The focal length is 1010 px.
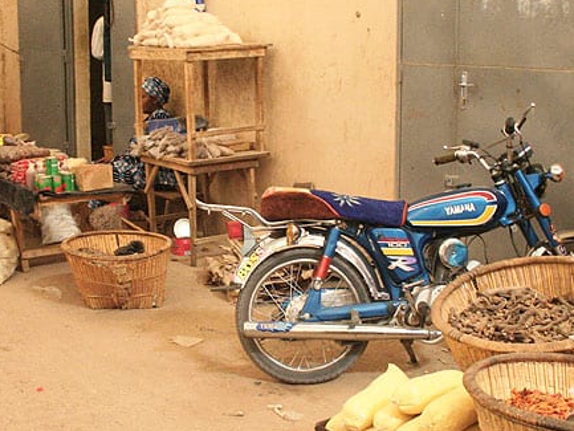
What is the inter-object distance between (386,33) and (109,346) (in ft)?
8.70

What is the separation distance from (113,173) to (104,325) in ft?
6.06

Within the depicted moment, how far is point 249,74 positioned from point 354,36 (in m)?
1.25

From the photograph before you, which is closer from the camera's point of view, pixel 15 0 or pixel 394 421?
pixel 394 421

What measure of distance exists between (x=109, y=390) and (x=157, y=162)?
272cm

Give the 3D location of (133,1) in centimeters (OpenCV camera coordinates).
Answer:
(-139, -193, 906)

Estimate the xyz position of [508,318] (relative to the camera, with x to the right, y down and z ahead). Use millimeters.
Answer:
(869, 407, 4096)

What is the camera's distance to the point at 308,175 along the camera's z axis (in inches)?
291

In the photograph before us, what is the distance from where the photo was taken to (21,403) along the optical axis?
4.97 meters

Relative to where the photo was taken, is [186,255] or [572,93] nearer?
[572,93]

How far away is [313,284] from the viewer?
5040 mm

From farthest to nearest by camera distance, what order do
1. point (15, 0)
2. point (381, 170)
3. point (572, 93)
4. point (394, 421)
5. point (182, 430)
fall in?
1. point (15, 0)
2. point (381, 170)
3. point (572, 93)
4. point (182, 430)
5. point (394, 421)

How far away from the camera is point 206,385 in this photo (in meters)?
5.22

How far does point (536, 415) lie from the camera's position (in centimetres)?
250

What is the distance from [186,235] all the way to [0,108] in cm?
512

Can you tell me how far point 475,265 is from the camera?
510cm

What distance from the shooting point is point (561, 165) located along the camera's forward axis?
219 inches

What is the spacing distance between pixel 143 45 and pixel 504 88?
3.02 meters

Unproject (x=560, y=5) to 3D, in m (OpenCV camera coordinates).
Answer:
(1.45, -1.12, 5.52)

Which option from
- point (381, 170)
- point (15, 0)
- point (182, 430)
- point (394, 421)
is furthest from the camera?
point (15, 0)

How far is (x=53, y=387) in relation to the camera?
519cm

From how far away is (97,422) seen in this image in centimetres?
475

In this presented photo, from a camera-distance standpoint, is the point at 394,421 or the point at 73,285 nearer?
the point at 394,421
